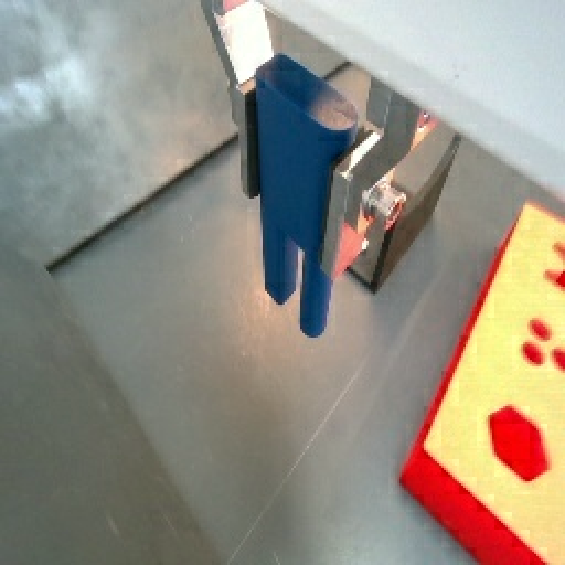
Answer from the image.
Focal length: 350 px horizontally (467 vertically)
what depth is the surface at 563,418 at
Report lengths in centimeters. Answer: 22 centimeters
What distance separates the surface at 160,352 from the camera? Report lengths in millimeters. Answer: 286 millimeters
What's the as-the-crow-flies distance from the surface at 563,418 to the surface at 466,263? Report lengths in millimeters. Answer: 154 millimeters
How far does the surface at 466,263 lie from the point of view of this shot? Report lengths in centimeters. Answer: 35 centimeters
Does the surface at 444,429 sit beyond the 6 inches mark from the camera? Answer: yes
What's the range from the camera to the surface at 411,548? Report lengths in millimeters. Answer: 223 millimeters
